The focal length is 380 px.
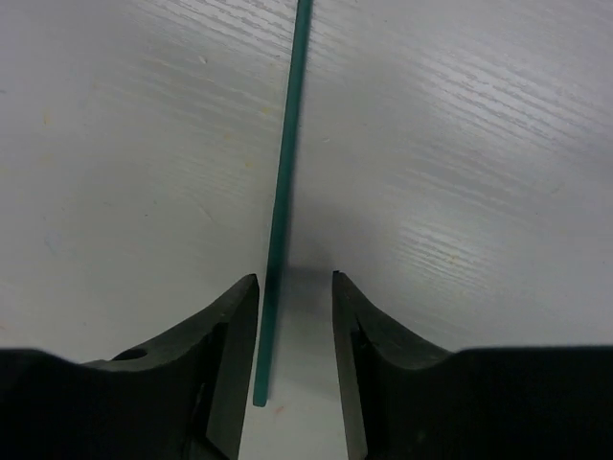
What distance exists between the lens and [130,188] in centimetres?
15.3

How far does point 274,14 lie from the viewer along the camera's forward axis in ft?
0.412

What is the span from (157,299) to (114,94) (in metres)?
0.088

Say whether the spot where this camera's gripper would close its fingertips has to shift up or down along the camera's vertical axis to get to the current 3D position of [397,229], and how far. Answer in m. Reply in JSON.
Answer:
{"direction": "up", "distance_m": 0.020}

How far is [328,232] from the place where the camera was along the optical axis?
0.152 meters

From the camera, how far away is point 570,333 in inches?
6.28

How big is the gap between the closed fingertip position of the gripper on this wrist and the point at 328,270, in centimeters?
1.7

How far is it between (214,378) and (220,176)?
0.087 meters

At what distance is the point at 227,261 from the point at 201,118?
5.9cm

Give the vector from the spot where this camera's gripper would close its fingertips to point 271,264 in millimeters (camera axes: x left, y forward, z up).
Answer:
(10, 10, 6)

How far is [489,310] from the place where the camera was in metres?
0.158

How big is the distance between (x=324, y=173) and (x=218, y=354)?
8.1 centimetres

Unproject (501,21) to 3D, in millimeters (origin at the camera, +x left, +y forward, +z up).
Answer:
(-62, 121, 68)

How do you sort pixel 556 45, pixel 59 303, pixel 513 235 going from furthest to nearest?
pixel 59 303, pixel 513 235, pixel 556 45

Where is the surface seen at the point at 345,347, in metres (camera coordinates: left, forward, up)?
(-0.010, 0.100, -0.030)

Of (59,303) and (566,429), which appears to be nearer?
(566,429)

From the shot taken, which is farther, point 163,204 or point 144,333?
point 144,333

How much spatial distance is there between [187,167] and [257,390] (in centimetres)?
11.0

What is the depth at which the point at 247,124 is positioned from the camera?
0.458ft

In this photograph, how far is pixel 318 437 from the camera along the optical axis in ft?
0.636

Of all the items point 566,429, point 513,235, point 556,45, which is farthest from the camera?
point 513,235

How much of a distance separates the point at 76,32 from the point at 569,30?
16.7cm

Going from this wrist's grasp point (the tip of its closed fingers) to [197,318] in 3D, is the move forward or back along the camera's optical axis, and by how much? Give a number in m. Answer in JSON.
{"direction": "back", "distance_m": 0.052}

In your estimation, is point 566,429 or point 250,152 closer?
point 566,429

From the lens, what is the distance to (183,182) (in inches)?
5.90

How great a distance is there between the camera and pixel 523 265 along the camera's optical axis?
0.150 meters

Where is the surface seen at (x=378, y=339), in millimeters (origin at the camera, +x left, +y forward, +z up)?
(-15, 81, -23)
